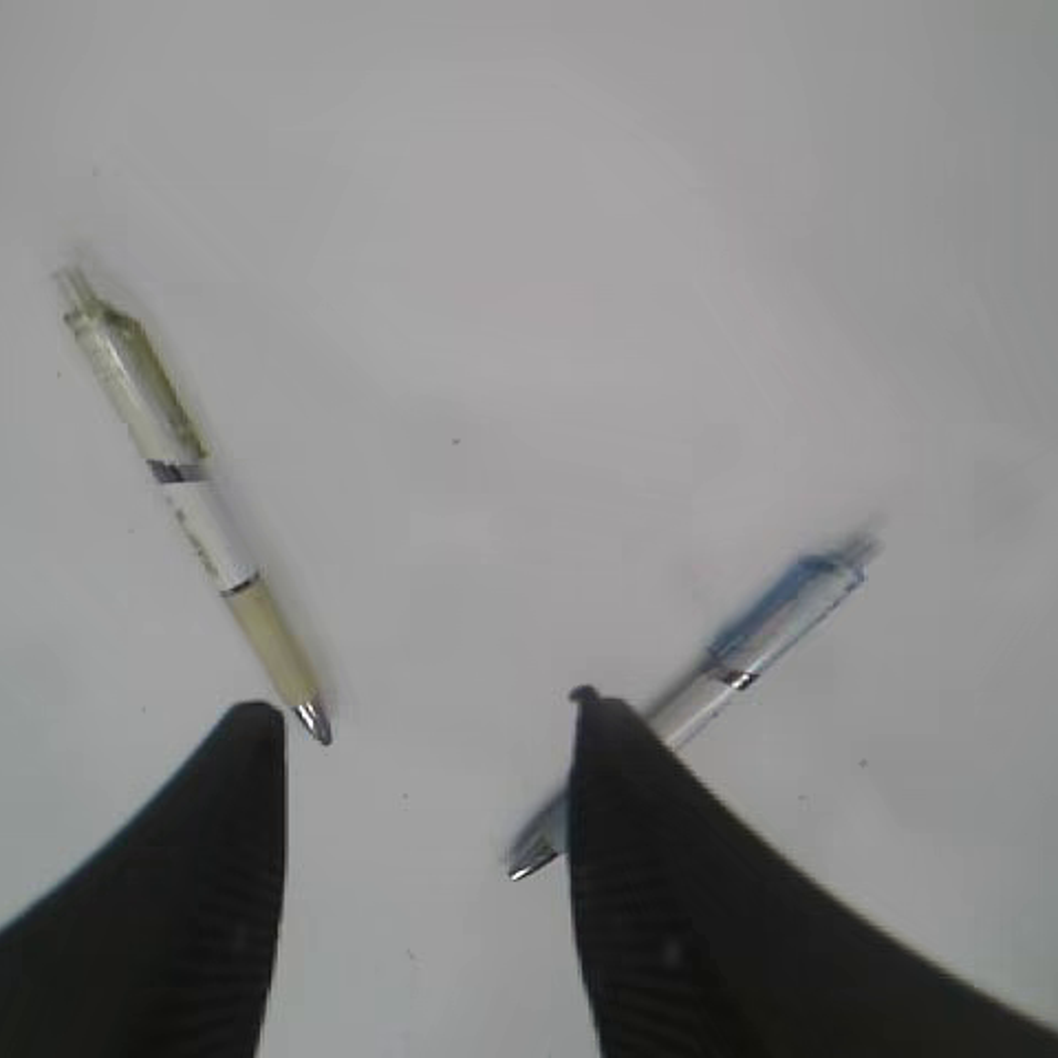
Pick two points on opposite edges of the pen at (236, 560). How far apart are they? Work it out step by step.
Physical size ≈ 14.6 cm
Endpoints: (71, 267), (332, 730)
Size in pixels = sqrt((332 - 71)^2 + (730 - 267)^2) = 531 px
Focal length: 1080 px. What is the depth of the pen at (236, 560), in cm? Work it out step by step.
Distance from the camera = focal length * physical size / size in pixels = 1080 * 14.6 / 531 = 29.7 cm
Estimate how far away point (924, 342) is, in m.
0.320
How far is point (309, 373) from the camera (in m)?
0.296
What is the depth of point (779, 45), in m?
0.298
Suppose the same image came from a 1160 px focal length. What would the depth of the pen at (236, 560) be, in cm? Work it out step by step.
Distance from the camera = focal length * physical size / size in pixels = 1160 * 14.6 / 531 = 31.9 cm
